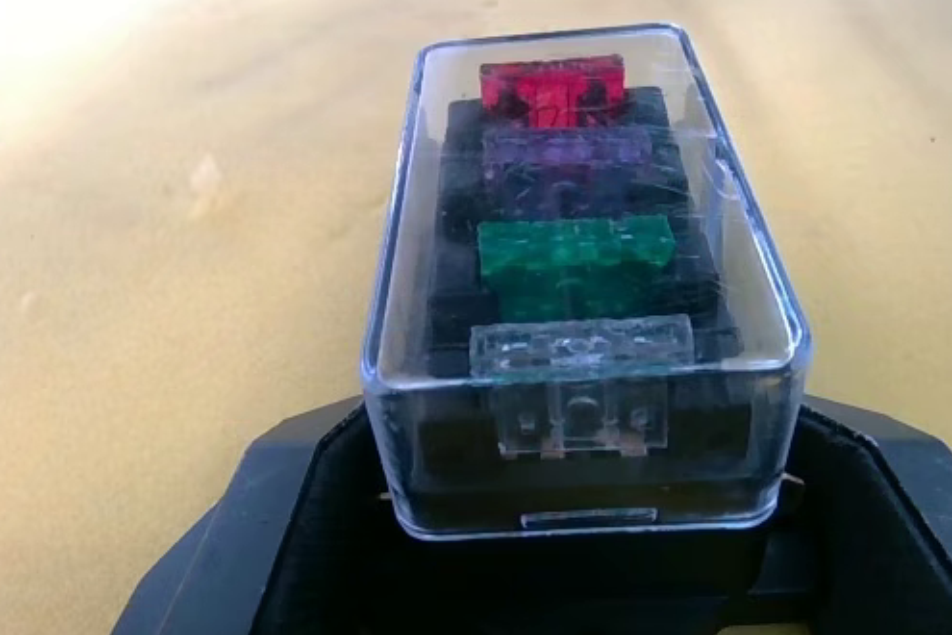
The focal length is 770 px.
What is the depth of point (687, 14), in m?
0.218
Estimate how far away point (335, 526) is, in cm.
7.4
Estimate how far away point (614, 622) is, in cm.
8.0
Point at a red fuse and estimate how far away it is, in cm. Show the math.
Position in the image: (551, 93)
Edge pixels: (481, 99), (623, 89)
Size in pixels = sqrt((623 - 481)^2 + (99 - 89)^2) = 142 px
Real size ≈ 2.0 cm
Depth = focal length * real size / size in pixels = 770 * 2.0 / 142 = 10.8 cm
